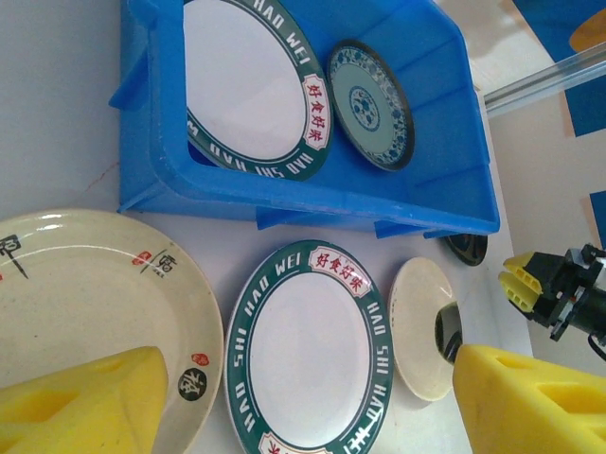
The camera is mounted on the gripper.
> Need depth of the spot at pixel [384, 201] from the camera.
Depth: 9.6in.
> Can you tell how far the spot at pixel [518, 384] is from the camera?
It's roughly 2.7in from the lens.
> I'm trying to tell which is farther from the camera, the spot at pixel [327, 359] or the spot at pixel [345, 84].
The spot at pixel [345, 84] is further.
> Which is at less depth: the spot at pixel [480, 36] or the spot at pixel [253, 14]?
The spot at pixel [253, 14] is closer.
